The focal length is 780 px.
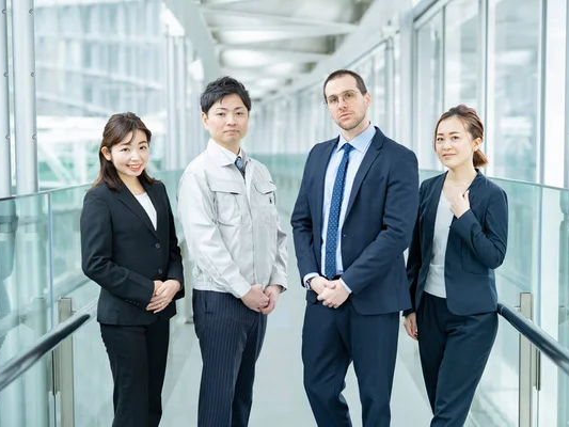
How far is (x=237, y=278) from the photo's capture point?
2.76 m

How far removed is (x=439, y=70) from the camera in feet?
29.4

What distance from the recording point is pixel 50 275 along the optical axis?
300 cm

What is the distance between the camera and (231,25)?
15.4 m

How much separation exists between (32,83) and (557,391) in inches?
102

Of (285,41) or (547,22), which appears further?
(285,41)

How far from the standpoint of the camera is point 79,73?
661cm

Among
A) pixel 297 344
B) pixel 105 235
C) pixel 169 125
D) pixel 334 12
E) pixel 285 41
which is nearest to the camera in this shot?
pixel 105 235

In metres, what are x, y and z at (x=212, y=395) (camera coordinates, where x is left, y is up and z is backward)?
(0.26, -0.67, -2.86)

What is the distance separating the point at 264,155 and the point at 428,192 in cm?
2391

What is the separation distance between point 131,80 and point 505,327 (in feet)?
19.8

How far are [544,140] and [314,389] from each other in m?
3.05

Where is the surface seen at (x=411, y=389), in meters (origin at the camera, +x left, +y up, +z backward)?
(-0.86, -1.19, -5.32)

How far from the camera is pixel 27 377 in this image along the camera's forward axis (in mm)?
2683

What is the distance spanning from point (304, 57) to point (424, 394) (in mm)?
14157

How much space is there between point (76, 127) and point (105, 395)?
3.52m

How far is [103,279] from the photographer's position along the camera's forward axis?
8.61 feet

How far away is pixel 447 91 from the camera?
8669mm

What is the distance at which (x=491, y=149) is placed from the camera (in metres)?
6.87

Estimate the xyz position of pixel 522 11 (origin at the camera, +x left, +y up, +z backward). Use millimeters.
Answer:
(-2084, 1771, -6831)

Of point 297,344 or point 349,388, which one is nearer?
point 349,388

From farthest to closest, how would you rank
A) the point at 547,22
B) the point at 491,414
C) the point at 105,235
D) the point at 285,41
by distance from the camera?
the point at 285,41 → the point at 547,22 → the point at 491,414 → the point at 105,235

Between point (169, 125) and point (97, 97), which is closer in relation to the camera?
point (97, 97)
